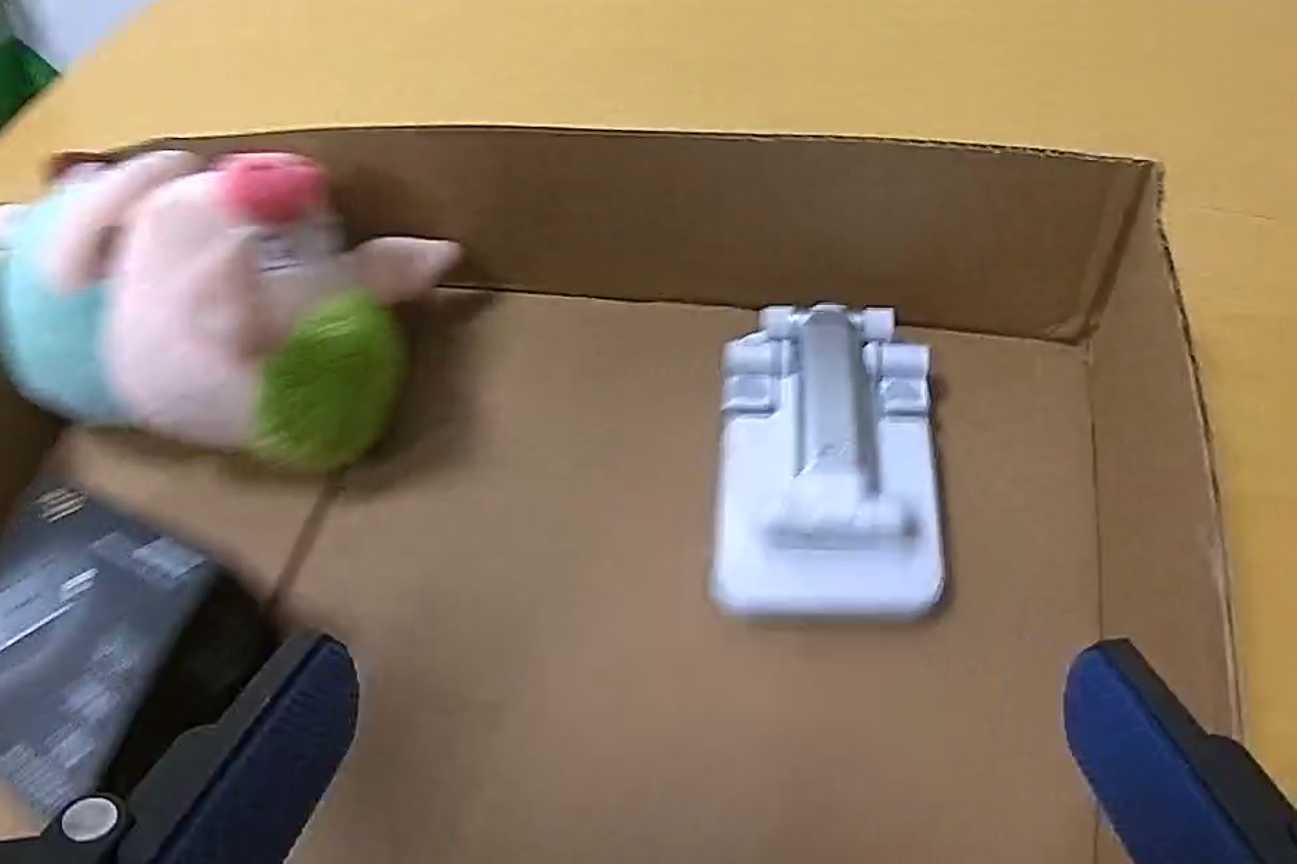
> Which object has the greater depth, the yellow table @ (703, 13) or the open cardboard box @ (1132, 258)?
the yellow table
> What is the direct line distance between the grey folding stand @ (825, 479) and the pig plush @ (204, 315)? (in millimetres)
192 millimetres
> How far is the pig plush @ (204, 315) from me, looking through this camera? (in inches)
8.8 inches
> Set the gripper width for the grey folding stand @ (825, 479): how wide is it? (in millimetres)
67 millimetres
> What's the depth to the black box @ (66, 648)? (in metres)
0.187 metres
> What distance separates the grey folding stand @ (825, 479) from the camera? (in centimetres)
24.1 centimetres
